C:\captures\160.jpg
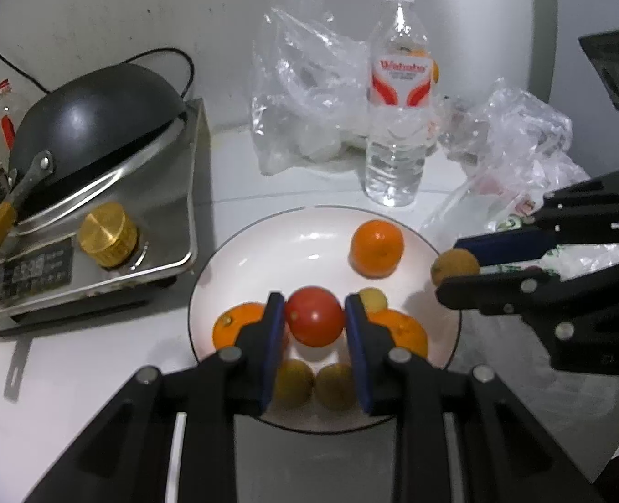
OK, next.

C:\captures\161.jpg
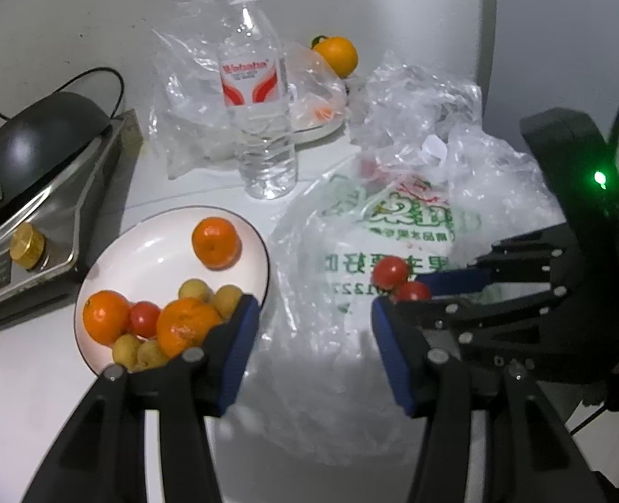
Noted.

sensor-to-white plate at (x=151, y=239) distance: 24.1 cm
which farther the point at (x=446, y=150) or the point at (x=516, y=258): The point at (x=446, y=150)
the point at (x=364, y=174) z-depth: 26.9 cm
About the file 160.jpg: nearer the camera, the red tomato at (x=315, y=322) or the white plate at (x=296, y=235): The red tomato
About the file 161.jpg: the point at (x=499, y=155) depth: 25.3 cm
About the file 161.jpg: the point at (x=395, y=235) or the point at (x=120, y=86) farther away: The point at (x=120, y=86)
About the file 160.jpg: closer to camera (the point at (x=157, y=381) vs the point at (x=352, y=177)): The point at (x=157, y=381)
